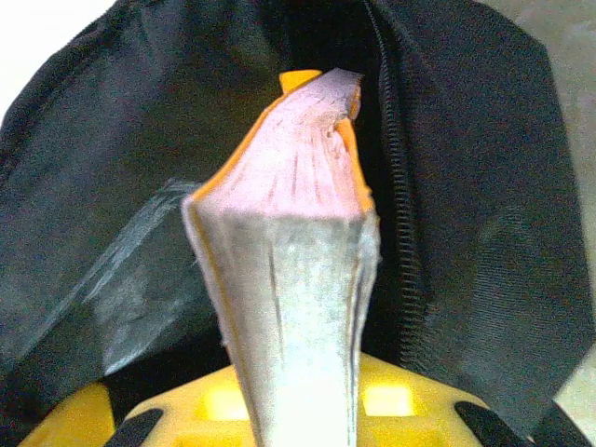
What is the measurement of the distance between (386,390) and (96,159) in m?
0.139

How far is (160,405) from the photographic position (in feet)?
0.214

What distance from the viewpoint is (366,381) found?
72 millimetres

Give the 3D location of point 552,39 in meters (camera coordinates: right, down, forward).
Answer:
(0.135, -0.099, 0.192)

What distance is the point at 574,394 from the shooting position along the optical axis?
0.646 feet

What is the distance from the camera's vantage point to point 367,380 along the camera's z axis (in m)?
0.072

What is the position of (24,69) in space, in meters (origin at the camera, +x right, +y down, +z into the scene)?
(-0.284, -0.159, 0.369)

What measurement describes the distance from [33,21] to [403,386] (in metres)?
0.463

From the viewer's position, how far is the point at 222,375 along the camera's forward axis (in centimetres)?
7.6

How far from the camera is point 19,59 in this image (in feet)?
1.203

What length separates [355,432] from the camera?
0.182 feet

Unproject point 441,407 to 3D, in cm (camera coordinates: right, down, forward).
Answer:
(2.4, 3.2, 6.2)

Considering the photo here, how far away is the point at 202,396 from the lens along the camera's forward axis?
0.229 ft

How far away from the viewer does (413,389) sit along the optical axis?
0.069 meters
